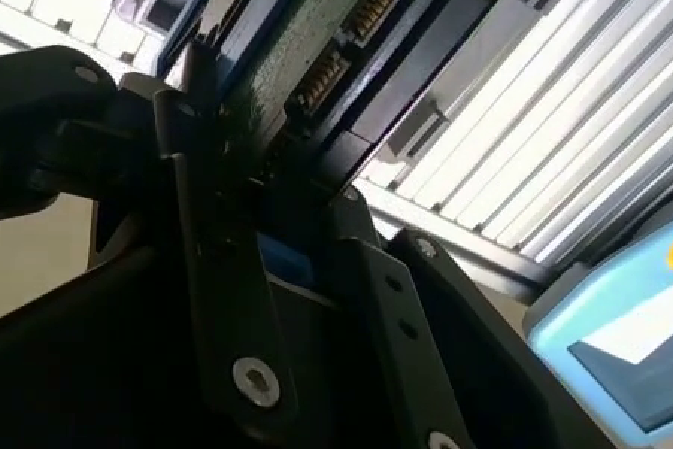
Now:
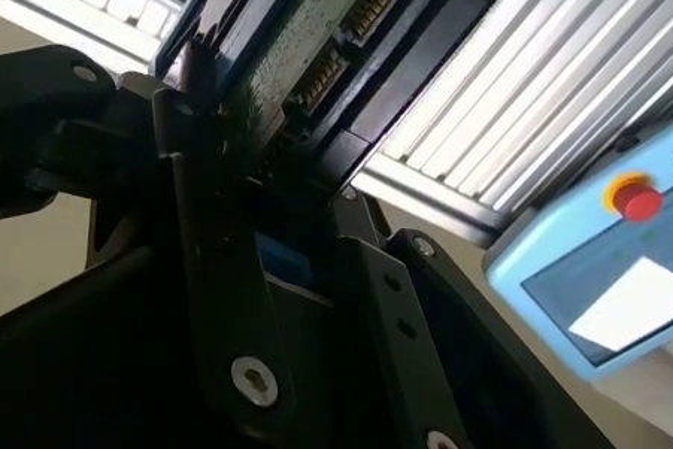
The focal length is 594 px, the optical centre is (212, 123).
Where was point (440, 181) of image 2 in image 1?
[477, 232]
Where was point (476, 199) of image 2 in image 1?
[517, 251]
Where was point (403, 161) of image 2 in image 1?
[436, 211]
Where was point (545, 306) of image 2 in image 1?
[594, 372]
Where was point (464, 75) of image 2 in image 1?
[509, 117]
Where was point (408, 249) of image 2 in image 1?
on the gripper
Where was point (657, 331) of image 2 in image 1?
out of view
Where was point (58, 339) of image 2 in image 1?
on the gripper
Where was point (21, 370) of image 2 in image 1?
on the gripper
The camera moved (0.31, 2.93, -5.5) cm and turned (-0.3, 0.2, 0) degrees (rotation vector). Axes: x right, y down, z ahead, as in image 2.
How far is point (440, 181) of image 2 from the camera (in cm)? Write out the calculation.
In image 1: (477, 232)
Lens distortion: small
With the camera's turn undone = (477, 232) rotated by (0.3, -0.2, 0) degrees = (474, 229)
Parallax in y = 229 - 181 = 48 px
Pixels from centre = 229 - 123 = 106 px
Depth = (focal length * move down - pixels from centre * move ahead) / parallax = (594 * 2.93 - 106 * (-5.5)) / 48 = (1740.42 - (-583)) / 48 = 2323.42 / 48 = 48.4 cm
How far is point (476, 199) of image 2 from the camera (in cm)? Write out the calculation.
In image 1: (517, 251)
Lens distortion: small
With the camera's turn undone = (517, 251) rotated by (0.3, -0.2, 0) degrees = (514, 248)
Parallax in y = 248 - 199 = 49 px
Pixels from centre = 248 - 123 = 125 px
Depth = (focal length * move down - pixels from centre * move ahead) / parallax = (594 * 2.93 - 125 * (-5.5)) / 49 = (1740.42 - (-687.5)) / 49 = 2427.92 / 49 = 49.5 cm
